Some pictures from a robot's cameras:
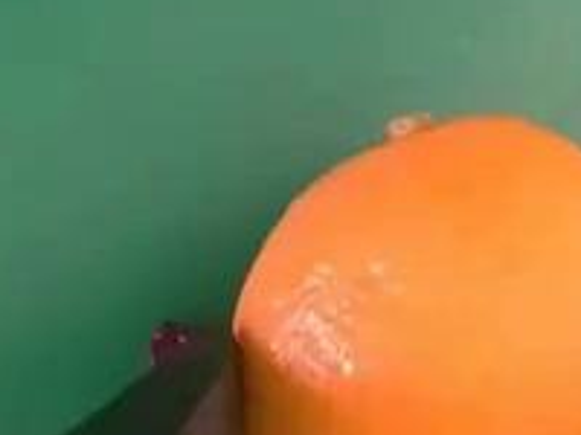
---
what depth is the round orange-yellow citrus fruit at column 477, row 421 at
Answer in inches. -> 3.5 in.
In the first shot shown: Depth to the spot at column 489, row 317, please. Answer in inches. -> 3.5 in.
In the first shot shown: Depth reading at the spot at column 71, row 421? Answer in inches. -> 5.3 in.
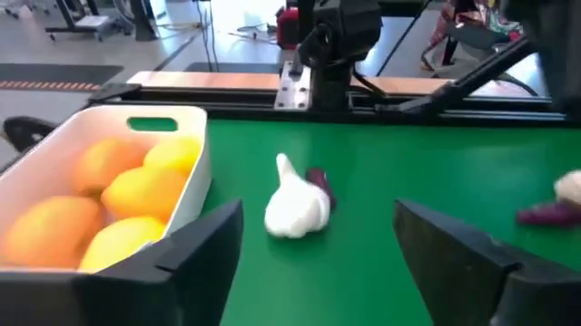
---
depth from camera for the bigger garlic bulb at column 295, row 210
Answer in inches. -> 10.6 in.
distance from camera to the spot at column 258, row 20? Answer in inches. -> 133.1 in.
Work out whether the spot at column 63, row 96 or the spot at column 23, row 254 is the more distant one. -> The spot at column 63, row 96.
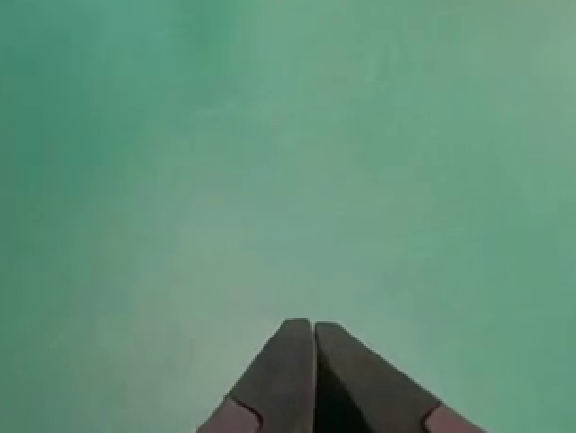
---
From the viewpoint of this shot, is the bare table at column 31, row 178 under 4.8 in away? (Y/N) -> N.
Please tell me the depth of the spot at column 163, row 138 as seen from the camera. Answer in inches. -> 8.7 in.
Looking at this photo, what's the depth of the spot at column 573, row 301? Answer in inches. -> 8.3 in.
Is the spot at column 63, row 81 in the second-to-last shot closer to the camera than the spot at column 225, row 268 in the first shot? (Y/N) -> N.
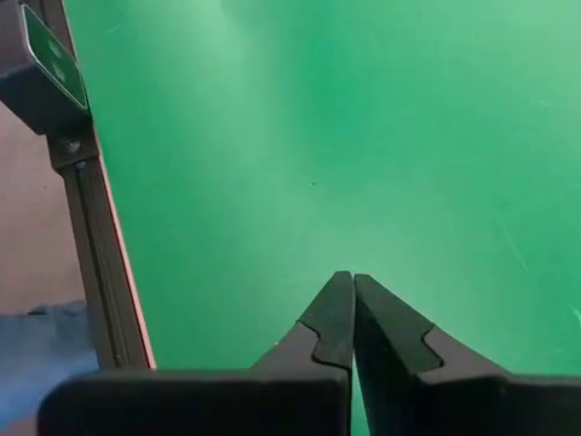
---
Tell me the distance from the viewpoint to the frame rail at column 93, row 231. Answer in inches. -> 7.9 in.
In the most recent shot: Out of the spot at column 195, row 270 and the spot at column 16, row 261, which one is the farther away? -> The spot at column 16, row 261.
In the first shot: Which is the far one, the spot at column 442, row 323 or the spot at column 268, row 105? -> The spot at column 268, row 105.
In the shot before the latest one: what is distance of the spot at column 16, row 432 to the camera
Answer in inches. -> 6.5 in.
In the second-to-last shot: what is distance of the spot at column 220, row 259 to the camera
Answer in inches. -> 7.9 in.
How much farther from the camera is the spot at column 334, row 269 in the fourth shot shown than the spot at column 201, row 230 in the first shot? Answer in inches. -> 1.7 in.
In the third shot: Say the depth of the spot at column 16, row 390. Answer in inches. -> 6.7 in.
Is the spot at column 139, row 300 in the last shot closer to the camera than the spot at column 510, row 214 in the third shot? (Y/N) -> Y.
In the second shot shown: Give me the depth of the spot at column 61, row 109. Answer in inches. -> 93.6 in.
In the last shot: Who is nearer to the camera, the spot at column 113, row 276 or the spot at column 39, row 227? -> The spot at column 113, row 276.
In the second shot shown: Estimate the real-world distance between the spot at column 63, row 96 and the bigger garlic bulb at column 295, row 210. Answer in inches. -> 122.2 in.
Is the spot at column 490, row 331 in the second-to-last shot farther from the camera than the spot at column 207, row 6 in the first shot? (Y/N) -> Y.
